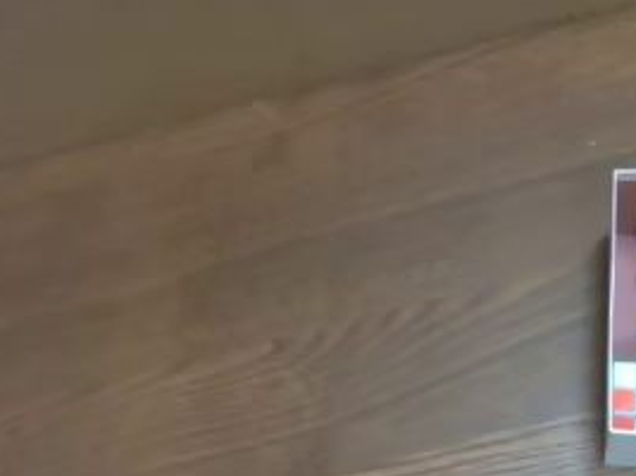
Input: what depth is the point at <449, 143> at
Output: approx. 68.6 cm
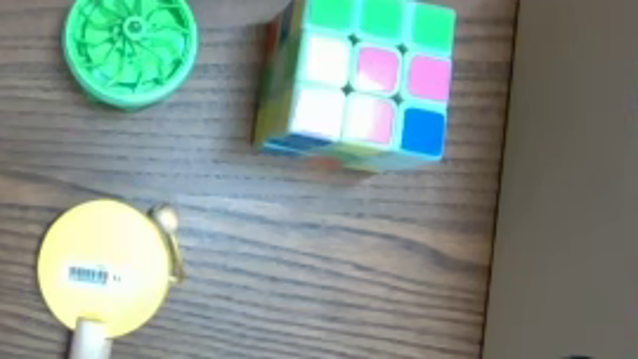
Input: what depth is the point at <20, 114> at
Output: approx. 28.8 cm
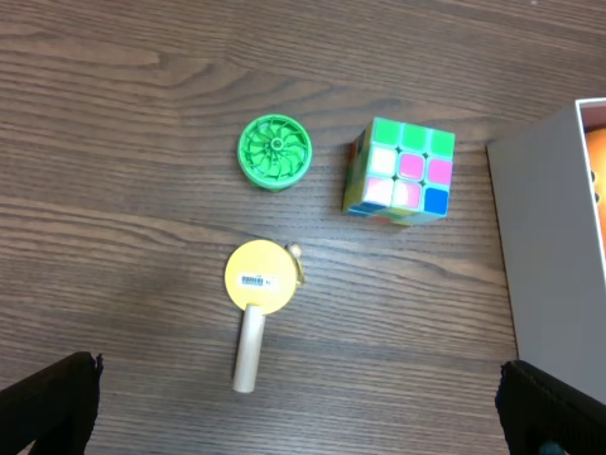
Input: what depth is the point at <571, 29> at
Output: approx. 35.5 cm
